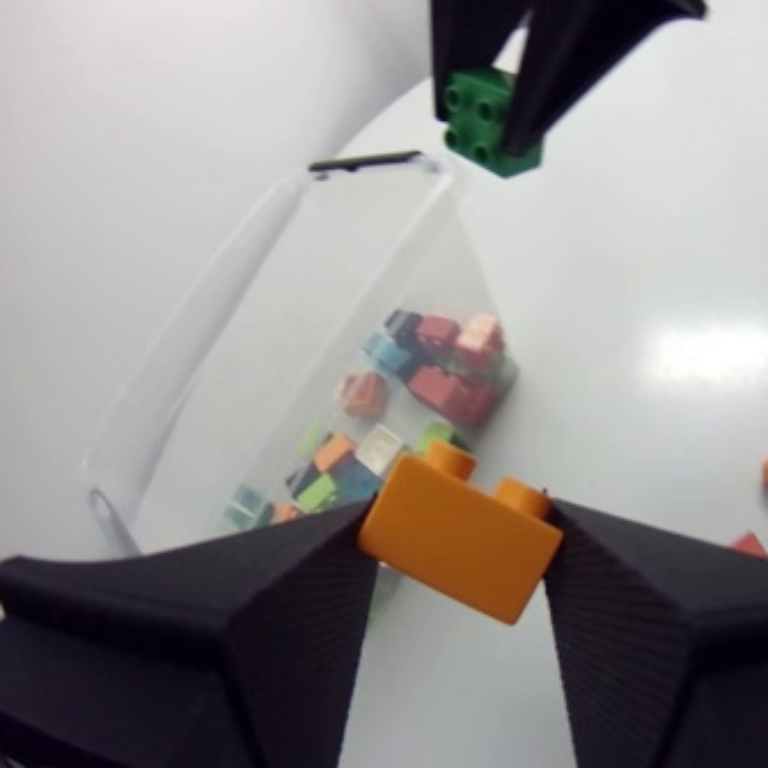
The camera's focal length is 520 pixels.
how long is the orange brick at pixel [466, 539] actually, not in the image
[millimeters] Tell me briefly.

31 mm, roughly.

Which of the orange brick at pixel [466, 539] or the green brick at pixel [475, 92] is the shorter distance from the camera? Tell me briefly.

Going with the orange brick.

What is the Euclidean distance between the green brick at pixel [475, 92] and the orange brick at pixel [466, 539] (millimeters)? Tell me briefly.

It comes to 141 mm.

